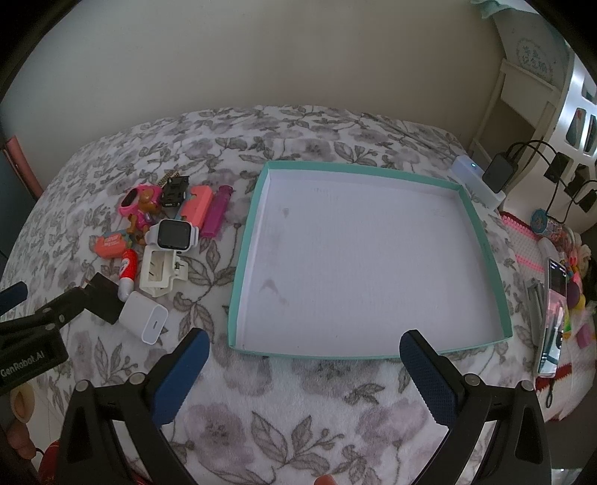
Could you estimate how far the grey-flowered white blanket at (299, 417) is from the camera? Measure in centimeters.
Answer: 16.6 centimeters
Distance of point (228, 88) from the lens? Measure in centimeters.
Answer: 43.1 centimeters
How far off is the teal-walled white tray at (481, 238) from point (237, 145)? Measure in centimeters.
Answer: 40.3 centimeters
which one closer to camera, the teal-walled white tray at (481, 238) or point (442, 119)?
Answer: the teal-walled white tray at (481, 238)
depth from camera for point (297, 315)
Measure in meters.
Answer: 0.211 meters
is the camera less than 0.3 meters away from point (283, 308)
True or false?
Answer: true
